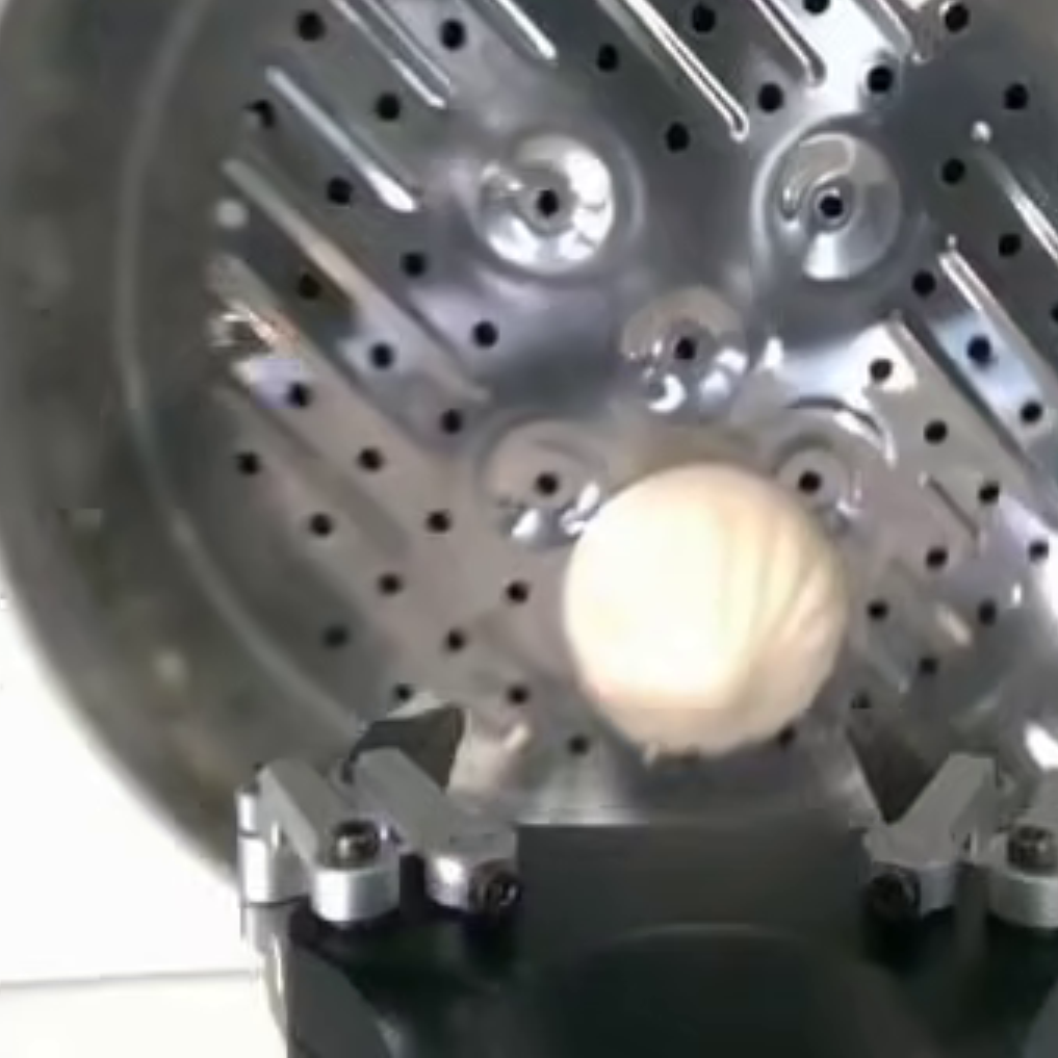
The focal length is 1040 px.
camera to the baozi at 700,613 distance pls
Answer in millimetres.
253
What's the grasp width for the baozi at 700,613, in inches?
2.9
